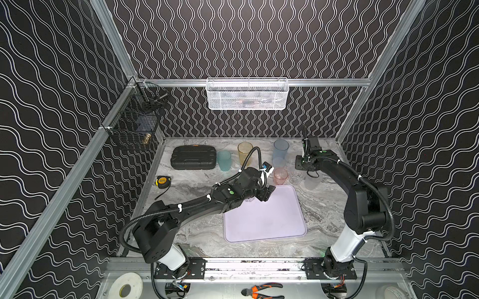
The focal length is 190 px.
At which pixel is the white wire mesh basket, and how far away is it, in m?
(254, 97), 0.622 m
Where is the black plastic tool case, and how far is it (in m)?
(184, 157), 1.040 m
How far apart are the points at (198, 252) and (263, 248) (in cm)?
28.3
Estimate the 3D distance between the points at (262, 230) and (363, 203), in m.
0.482
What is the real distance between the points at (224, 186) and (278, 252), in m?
0.419
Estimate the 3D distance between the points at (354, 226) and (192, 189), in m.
0.751
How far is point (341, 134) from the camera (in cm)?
120.4
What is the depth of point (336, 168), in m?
0.598
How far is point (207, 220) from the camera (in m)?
0.890
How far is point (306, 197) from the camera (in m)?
0.968
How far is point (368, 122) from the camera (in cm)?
98.1
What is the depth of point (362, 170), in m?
1.028
